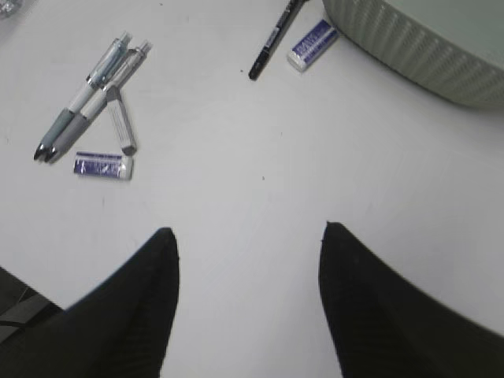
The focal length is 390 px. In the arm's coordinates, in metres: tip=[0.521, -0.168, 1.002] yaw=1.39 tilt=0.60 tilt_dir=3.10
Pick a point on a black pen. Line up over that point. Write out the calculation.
Black pen: pixel (268, 51)
Going straight down, the gripper lands at: (269, 243)
Offset right in the image ≈ 0.002 m
Offset up in the image ≈ 0.176 m
Image right, in the arm's axes = (cos(yaw), sin(yaw)) = (cos(1.39), sin(1.39)) = (0.180, 0.984)
Image up, in the arm's axes = (-sin(yaw), cos(yaw)) = (-0.984, 0.180)
Move = offset right × image right + offset up × image up = 0.002 × (0.180, 0.984) + 0.176 × (-0.984, 0.180) = (-0.173, 0.034) m
Goal = tip + move = (0.521, -0.168) + (-0.173, 0.034) = (0.348, -0.134) m
Distance to move = √((-0.173)² + 0.034²) = 0.176 m
Lined up already (within 0.02 m)? 0.176 ≥ 0.02, so no
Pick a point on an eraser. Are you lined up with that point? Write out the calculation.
Eraser: pixel (320, 37)
Going straight down, the gripper lands at: (269, 243)
Offset right in the image ≈ 0.050 m
Offset up in the image ≈ 0.186 m
Image right, in the arm's axes = (cos(yaw), sin(yaw)) = (cos(1.39), sin(1.39)) = (0.180, 0.984)
Image up, in the arm's axes = (-sin(yaw), cos(yaw)) = (-0.984, 0.180)
Move = offset right × image right + offset up × image up = 0.050 × (0.180, 0.984) + 0.186 × (-0.984, 0.180) = (-0.174, 0.083) m
Goal = tip + move = (0.521, -0.168) + (-0.174, 0.083) = (0.347, -0.085) m
Distance to move = √((-0.174)² + 0.083²) = 0.193 m
Lined up (within 0.02 m)? 0.193 ≥ 0.02, so no
